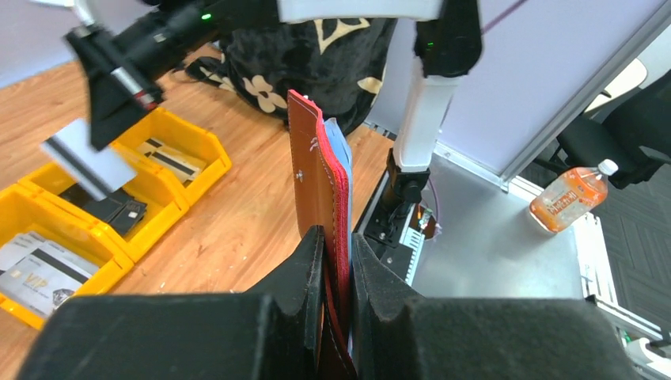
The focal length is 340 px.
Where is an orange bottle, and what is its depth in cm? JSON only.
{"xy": [576, 193], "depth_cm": 74.8}
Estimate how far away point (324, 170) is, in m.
0.113
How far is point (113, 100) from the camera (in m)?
0.371
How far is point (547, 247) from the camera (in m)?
0.803
